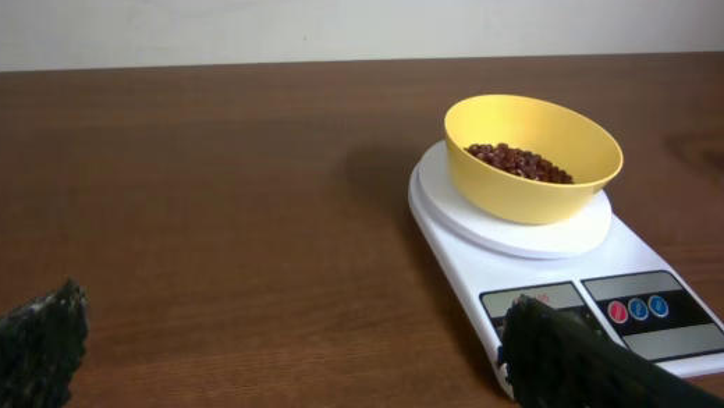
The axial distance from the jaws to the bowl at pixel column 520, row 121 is 276 mm.
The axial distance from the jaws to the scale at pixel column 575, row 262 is 171 mm.
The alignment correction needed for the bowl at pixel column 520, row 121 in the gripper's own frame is 179 mm right and 64 mm down.
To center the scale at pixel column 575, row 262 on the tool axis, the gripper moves 185 mm right and 125 mm down.
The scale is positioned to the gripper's right.
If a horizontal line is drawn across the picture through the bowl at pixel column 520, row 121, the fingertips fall below it.
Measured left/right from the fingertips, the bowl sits 179 mm right.
